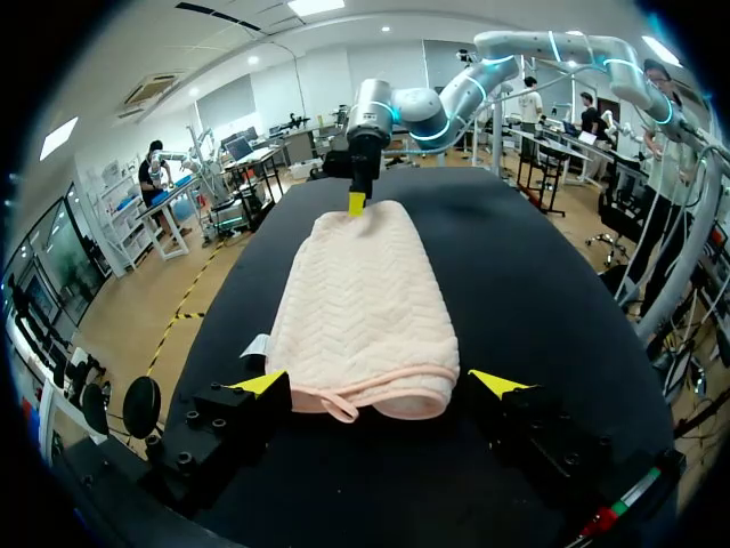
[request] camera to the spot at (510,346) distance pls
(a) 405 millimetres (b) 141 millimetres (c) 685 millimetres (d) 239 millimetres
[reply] d
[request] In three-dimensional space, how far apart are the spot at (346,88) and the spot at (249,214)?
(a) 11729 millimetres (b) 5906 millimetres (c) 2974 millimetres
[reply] c
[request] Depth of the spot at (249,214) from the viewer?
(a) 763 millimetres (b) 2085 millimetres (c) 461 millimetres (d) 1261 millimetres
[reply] b
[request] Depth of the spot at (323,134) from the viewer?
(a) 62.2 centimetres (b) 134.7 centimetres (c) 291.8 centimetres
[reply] c
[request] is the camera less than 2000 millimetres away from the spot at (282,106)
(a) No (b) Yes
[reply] a
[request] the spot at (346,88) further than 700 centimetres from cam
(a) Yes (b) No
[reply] b
